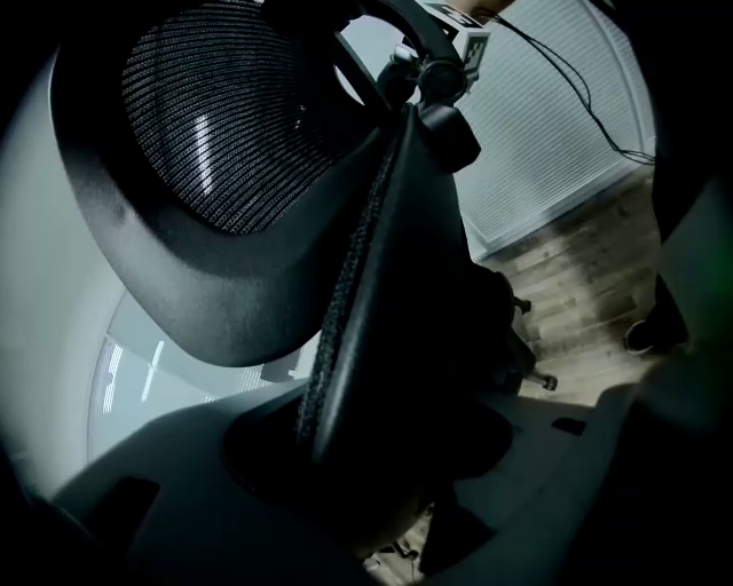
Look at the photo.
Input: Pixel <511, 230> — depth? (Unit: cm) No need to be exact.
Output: 85
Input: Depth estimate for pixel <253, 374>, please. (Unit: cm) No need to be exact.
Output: 110
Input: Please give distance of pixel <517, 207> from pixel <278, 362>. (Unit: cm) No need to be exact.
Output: 190
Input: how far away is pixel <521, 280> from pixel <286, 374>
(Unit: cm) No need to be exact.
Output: 173
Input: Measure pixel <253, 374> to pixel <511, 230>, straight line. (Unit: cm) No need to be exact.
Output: 203
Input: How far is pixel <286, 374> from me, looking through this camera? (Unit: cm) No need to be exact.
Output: 120
